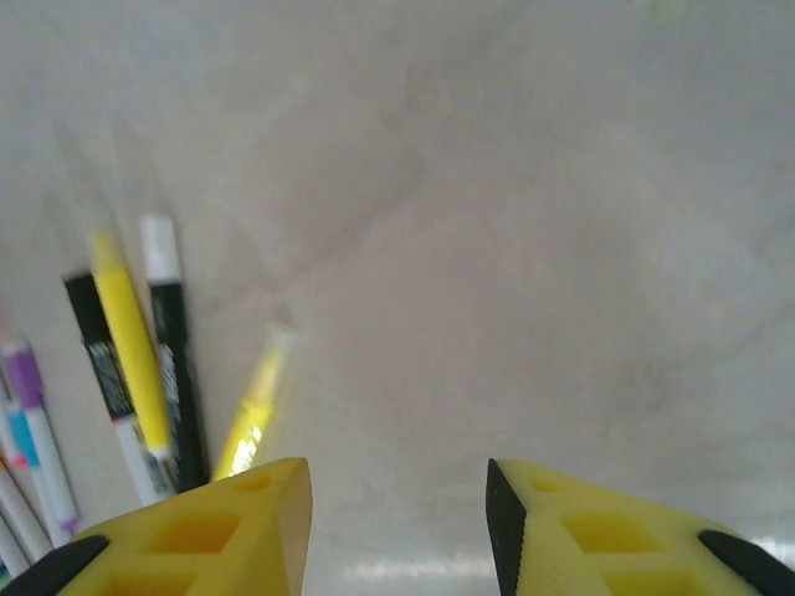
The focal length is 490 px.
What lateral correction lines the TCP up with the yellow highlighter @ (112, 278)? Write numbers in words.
fifteen centimetres left
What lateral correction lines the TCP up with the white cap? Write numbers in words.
twelve centimetres left
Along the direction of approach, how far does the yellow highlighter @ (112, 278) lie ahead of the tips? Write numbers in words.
sixteen centimetres
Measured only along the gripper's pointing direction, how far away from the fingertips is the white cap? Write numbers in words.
sixteen centimetres
